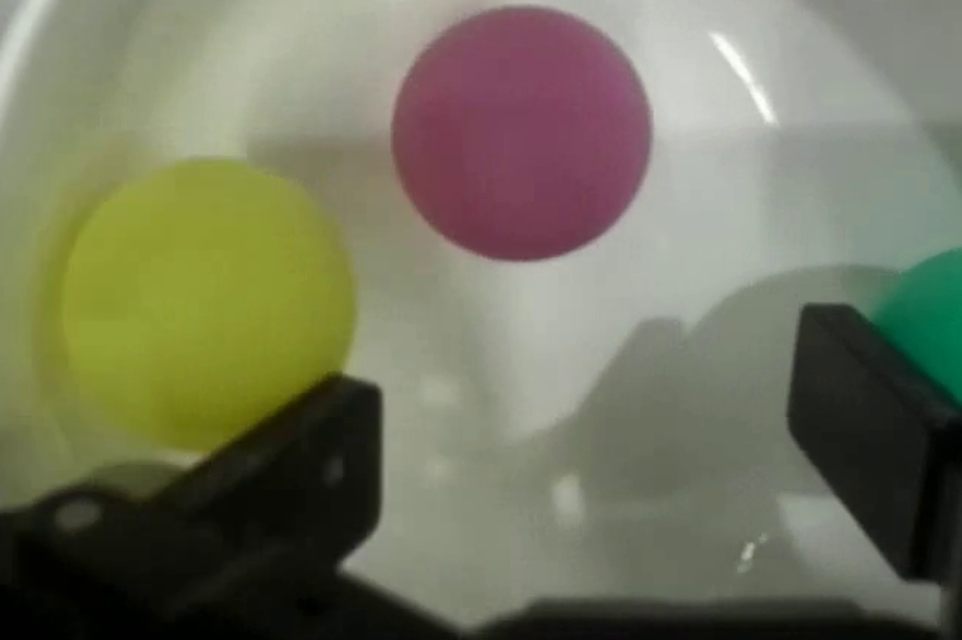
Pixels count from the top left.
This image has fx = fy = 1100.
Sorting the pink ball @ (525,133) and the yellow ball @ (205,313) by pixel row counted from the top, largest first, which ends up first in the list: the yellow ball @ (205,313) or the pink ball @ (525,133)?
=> The yellow ball
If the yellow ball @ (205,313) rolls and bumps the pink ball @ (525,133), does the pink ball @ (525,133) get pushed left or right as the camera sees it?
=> Right
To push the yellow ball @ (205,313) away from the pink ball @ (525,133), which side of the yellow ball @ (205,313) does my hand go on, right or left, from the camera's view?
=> Right
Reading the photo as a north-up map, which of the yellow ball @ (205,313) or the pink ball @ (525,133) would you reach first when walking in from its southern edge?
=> The yellow ball
